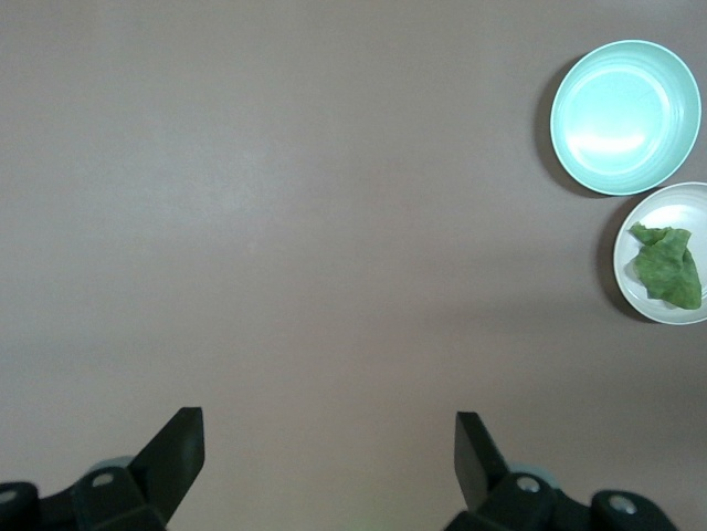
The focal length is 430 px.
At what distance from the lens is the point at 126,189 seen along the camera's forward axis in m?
0.609

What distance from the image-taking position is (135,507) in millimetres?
90

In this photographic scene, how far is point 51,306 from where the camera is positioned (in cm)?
63.4

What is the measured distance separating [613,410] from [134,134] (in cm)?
81.6

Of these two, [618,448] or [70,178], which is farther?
[618,448]

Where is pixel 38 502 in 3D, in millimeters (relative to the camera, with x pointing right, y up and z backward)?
(-76, -55, -101)

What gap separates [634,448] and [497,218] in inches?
16.57

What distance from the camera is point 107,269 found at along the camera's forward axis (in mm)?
626

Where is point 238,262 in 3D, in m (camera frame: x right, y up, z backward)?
(-0.173, 0.011, -0.623)

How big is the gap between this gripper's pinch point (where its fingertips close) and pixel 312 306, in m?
0.470

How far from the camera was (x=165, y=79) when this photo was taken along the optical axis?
588mm

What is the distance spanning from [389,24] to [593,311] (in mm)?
500

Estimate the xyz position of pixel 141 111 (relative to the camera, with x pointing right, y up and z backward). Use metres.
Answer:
(-0.301, 0.222, -0.594)

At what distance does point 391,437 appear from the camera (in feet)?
2.159

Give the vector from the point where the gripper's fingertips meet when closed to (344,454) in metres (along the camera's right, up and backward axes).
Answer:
(-0.010, -0.223, -0.499)

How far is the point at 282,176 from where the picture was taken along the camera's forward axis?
0.605 meters

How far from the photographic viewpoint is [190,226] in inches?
24.25

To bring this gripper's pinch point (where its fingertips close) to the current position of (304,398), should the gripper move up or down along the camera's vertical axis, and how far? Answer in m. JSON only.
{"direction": "down", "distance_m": 0.133}

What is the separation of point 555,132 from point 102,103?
24.61 inches

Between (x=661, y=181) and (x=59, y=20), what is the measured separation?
33.27 inches

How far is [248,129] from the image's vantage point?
1.957 ft

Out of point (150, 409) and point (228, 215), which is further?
point (150, 409)

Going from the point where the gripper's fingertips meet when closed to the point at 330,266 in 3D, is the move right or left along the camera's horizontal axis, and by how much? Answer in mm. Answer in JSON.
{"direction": "left", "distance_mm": 27}

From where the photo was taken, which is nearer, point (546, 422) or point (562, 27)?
point (562, 27)

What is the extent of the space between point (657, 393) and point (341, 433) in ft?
1.590
